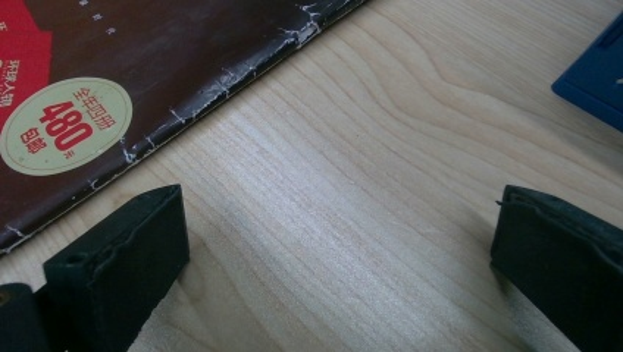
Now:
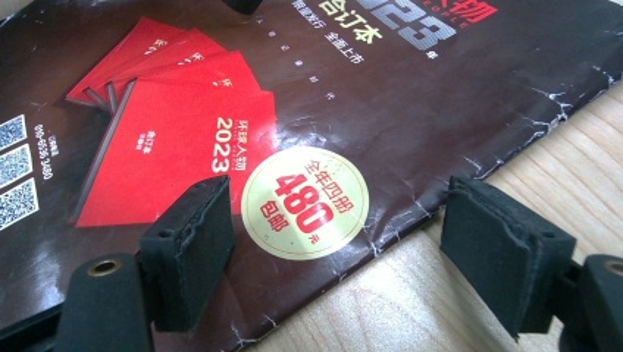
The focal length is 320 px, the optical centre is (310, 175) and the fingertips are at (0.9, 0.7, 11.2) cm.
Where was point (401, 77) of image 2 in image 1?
[184, 6]
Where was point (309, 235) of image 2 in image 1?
[65, 152]
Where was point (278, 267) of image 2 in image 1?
[28, 184]
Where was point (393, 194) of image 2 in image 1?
[154, 108]
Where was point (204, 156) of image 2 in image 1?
out of view
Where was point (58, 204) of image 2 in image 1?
out of view
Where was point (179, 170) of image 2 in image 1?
out of view
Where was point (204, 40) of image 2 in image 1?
out of view
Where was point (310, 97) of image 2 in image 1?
[91, 33]
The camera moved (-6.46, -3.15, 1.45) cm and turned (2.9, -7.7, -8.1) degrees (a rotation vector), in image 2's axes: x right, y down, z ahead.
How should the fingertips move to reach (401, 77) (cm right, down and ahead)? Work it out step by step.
Match in image 1: (184, 6)
Lens distortion: small
Corrected for the turn = (184, 6) rotated by (-2.9, 7.7, 8.1) degrees = (256, 20)
Shift in x = 256 - 401 = -145 px
Pixels from centre = 256 - 310 = -54 px
Depth = (focal length * move right - pixels from centre * move ahead) / shift = (320 * (-6.46) - (-54) * 1.45) / (-145) = (-2067.2 - (-78.3)) / (-145) = -1988.9 / (-145) = 13.7 cm
Right of the camera = (x - centre x) * depth / focal length = (401 - 310) * 13.7 / 320 = 3.9 cm
Down from the camera = (y - centre y) * depth / focal length = (77 - 175) * 13.7 / 320 = -4.2 cm
Offset = (right, down, depth) - fingertips = (3.9, -4.2, 13.7) - (0.9, 0.7, 11.2) = (3.0, -4.9, 2.5) cm
Between the fingers? no
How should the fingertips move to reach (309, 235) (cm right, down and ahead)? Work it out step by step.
Match in image 1: (65, 152)
Lens distortion: small
Corrected for the turn = (65, 152) rotated by (-2.9, 7.7, 8.1) degrees = (132, 141)
Shift in x = 132 - 309 = -177 px
Pixels from centre = 132 - 310 = -178 px
Depth = (focal length * move right - pixels from centre * move ahead) / shift = (320 * (-6.46) - (-178) * 1.45) / (-177) = (-2067.2 - (-258.1)) / (-177) = -1809.1 / (-177) = 10.2 cm
Right of the camera = (x - centre x) * depth / focal length = (309 - 310) * 10.2 / 320 = 0.0 cm
Down from the camera = (y - centre y) * depth / focal length = (235 - 175) * 10.2 / 320 = 1.9 cm
Offset = (right, down, depth) - fingertips = (0.0, 1.9, 10.2) - (0.9, 0.7, 11.2) = (-0.9, 1.2, -1.0) cm
Between the fingers? yes
